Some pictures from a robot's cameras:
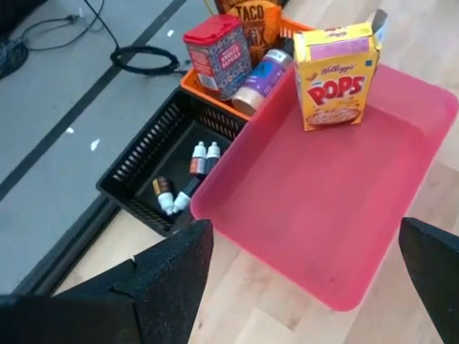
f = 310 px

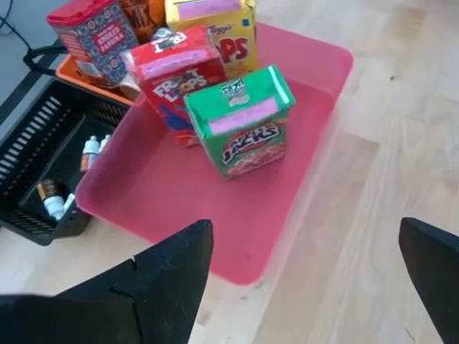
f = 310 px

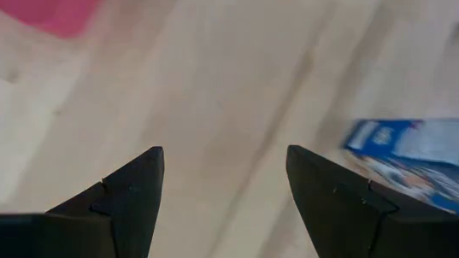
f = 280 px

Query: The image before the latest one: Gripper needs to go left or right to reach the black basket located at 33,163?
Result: Left
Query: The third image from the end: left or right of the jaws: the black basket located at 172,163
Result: Left
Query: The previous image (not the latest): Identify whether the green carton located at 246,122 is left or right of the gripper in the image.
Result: Left
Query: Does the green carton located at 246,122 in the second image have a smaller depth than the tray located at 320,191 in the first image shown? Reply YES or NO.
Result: YES
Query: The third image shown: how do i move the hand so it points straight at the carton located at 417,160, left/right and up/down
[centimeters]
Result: Right 15.4cm, down 5.2cm
